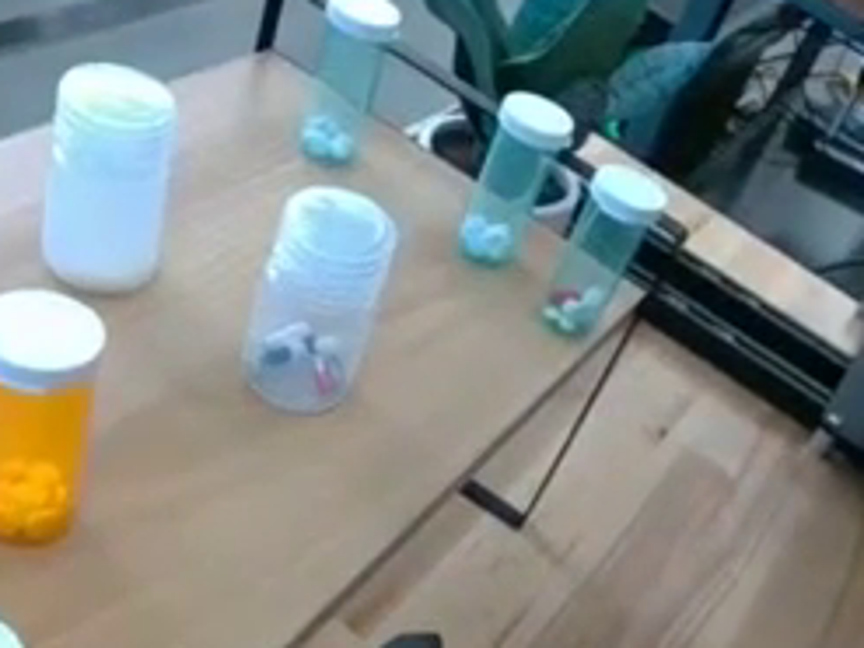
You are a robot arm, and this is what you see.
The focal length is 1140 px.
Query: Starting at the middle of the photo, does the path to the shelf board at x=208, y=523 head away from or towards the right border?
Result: away from
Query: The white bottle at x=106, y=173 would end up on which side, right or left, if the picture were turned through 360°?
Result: left
